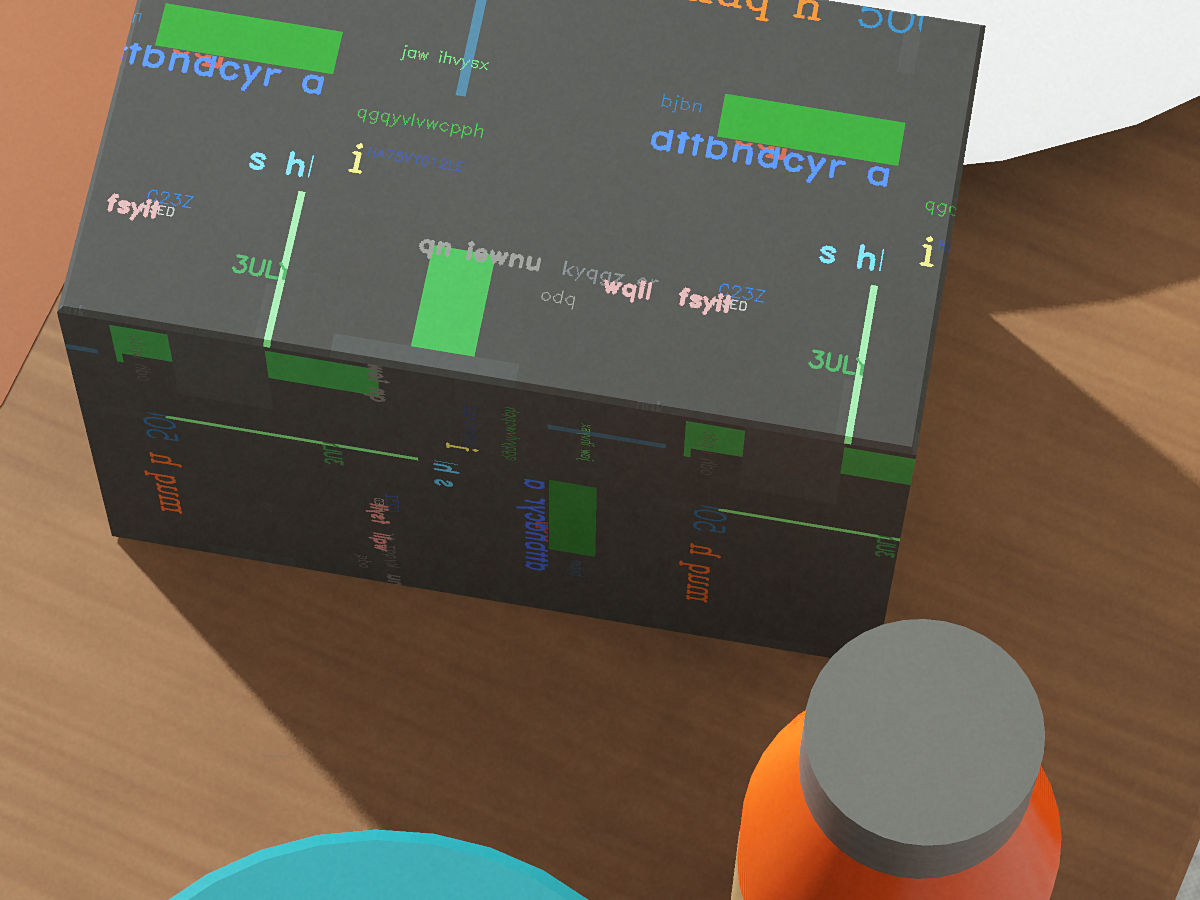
- Which one is closer up, the bottle located at (905, 779) or the spot at pixel (121, 177)?
- The bottle located at (905, 779).
- Which one is closer up, the spot at pixel (727, 888) or the spot at pixel (919, 756)?
- The spot at pixel (919, 756).
- Which one is closer up, the spot at pixel (601, 345) or the spot at pixel (1016, 173)?
- The spot at pixel (601, 345).
- How far into the scene is the spot at pixel (941, 353), counting from the camera? Report lengths in inches.
- 27.1 in.
- Depth reading at the box located at (527, 297)? Report lengths in inches.
- 23.6 in.
- What distance is the spot at pixel (1035, 564) from the camera at? Report lengths in inches.
- 26.5 in.
- How much is the distance from the box located at (527, 297) to the bottle located at (905, 779)? Report lengths in inches.
- 4.3 in.
